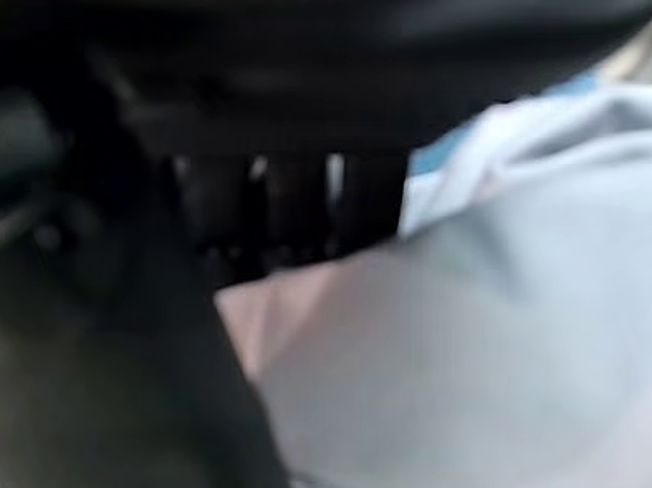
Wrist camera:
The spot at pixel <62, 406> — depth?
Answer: 5.4 cm
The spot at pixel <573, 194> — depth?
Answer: 8.8 cm
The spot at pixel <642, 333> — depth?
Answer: 8.4 cm
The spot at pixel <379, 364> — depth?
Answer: 8.4 cm
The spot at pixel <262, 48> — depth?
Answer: 5.3 cm
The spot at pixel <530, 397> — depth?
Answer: 8.3 cm
